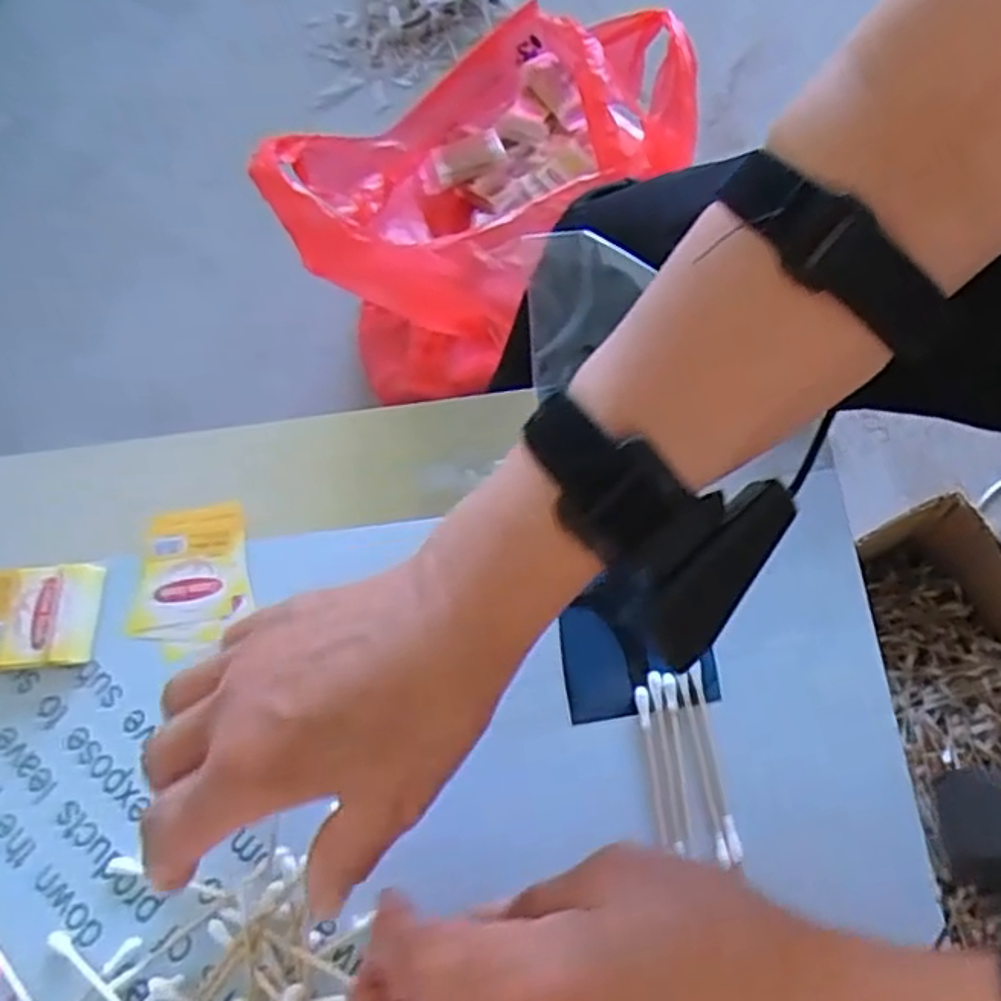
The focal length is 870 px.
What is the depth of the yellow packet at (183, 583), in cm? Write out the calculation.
Opposite edges: (187, 508), (187, 664)
Actual size ~ 6.8 cm
Size in pixels = 664 - 508 = 156 px
Distance = focal length * actual size / size in pixels = 870 * 6.8 / 156 = 37.9 cm
